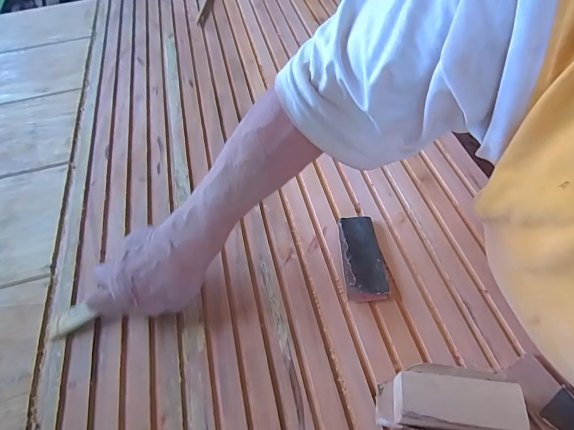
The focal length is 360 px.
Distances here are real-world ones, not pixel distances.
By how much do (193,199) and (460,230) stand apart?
0.344 meters

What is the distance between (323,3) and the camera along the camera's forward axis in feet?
2.887

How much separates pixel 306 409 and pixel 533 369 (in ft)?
0.767

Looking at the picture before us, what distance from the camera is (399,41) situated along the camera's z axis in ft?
0.802

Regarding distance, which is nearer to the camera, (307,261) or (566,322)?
(566,322)

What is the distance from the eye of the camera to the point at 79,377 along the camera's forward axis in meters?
0.410

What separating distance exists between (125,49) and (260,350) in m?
0.775

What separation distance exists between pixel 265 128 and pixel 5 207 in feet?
1.553

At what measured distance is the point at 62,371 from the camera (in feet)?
1.356

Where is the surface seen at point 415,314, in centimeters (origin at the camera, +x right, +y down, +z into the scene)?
(14.9, 11.5, 41.8)

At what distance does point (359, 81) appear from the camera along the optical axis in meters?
0.293

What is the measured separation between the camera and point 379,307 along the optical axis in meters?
0.423

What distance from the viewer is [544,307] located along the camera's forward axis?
11.29 inches

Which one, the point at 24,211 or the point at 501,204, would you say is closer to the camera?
the point at 501,204

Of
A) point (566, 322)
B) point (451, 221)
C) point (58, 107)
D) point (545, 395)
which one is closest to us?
point (566, 322)

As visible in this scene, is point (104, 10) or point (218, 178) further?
point (104, 10)

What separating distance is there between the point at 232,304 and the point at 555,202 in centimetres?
34.5

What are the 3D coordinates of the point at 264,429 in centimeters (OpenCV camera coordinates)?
(-2.2, 21.4, 36.3)

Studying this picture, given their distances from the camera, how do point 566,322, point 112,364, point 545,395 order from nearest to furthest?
point 566,322, point 545,395, point 112,364

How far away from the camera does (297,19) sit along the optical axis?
2.684 feet

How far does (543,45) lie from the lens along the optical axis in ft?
0.596

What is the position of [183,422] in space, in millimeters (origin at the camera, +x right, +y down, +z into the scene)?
(-106, 212, 376)

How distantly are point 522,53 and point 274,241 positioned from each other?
0.351 m
